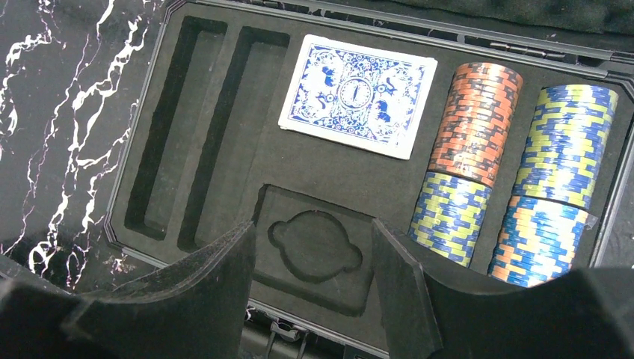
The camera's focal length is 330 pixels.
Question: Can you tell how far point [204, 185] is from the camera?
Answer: Around 25.5 cm.

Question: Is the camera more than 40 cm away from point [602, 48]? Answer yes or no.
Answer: No

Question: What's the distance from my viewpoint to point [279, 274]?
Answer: Close to 23.4 cm.

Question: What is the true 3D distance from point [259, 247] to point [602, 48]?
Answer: Best guess: 25.0 cm.

